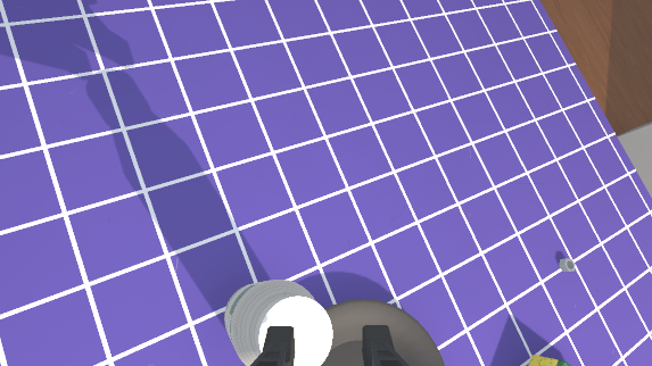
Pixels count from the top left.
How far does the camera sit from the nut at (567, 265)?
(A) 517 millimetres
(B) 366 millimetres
B
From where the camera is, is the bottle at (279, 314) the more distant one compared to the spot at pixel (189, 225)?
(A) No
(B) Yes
A
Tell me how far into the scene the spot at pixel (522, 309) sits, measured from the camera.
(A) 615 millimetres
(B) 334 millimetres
B
